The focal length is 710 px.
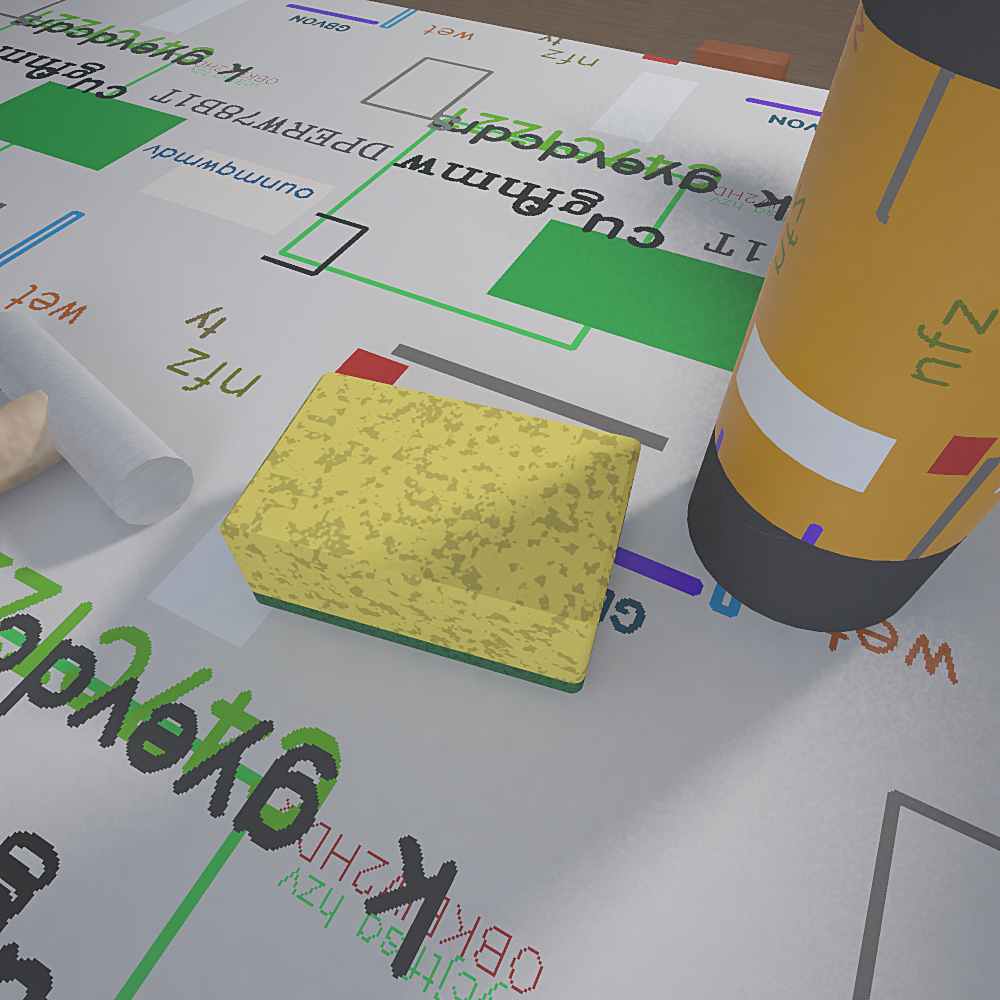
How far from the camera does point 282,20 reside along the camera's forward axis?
527mm

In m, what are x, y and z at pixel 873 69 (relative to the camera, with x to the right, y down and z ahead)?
(0.064, -0.074, 0.122)

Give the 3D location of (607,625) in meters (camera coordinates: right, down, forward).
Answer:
(0.033, 0.039, 0.218)

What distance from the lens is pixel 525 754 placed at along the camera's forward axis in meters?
0.194

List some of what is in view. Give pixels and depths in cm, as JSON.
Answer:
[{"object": "sponge", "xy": [439, 526], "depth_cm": 19.2}]

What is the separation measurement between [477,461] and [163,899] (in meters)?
0.136

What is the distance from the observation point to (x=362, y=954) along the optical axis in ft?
0.542

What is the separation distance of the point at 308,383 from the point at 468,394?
65 mm

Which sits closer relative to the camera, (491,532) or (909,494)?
(909,494)

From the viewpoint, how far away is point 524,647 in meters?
0.190

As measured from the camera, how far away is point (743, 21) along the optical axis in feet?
8.250

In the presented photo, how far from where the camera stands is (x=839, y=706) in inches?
7.96

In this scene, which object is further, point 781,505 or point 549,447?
point 549,447

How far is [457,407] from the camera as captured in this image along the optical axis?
22.0 cm

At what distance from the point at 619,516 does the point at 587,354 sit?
120 millimetres

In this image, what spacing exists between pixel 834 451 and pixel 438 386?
0.527 ft

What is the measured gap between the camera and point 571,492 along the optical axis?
0.199 m

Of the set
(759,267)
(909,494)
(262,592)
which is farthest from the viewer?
(759,267)
